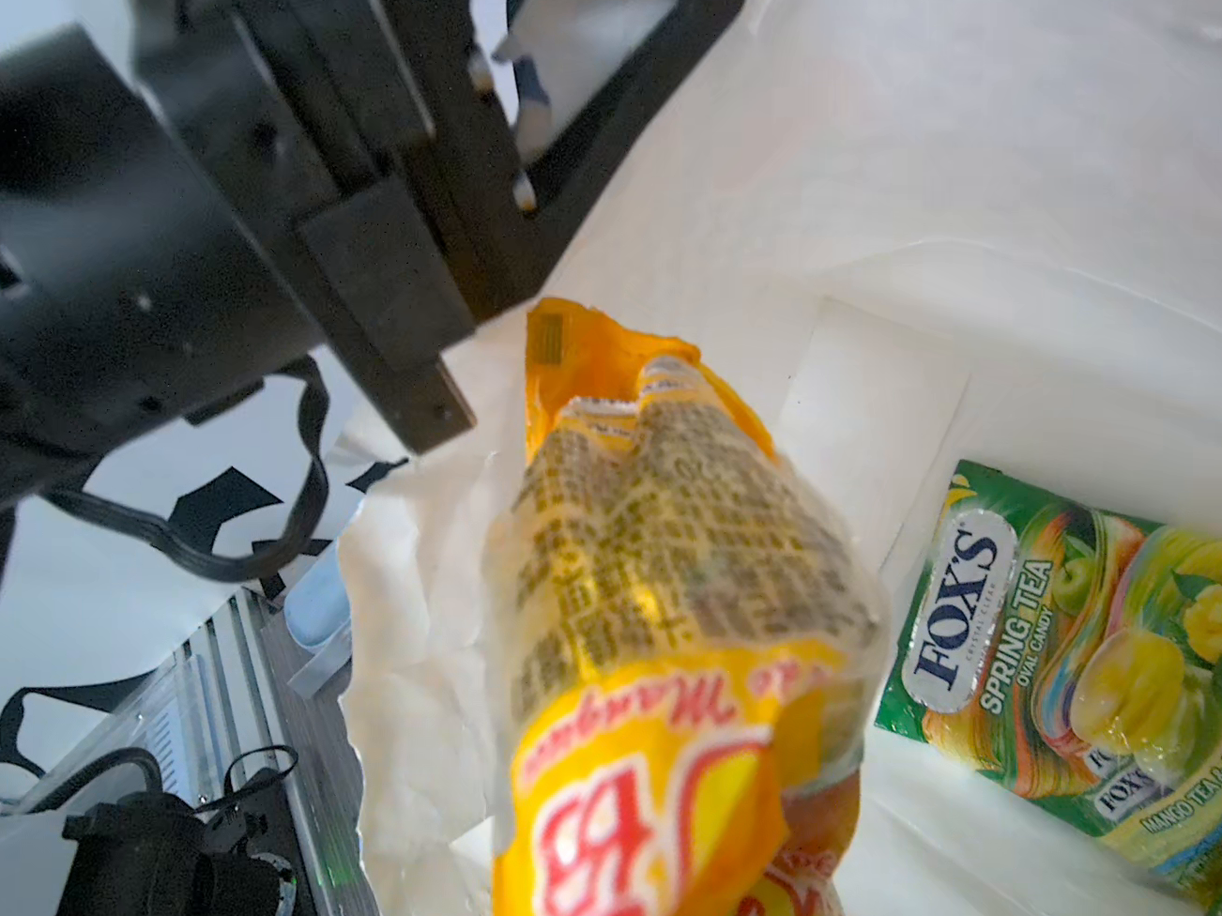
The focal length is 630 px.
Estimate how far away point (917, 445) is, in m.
0.336
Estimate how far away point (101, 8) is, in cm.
8.0
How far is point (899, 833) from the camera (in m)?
0.309
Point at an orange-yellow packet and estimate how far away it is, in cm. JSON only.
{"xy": [685, 603], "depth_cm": 7.3}
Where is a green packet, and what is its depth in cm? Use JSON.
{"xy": [1117, 658], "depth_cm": 26.2}
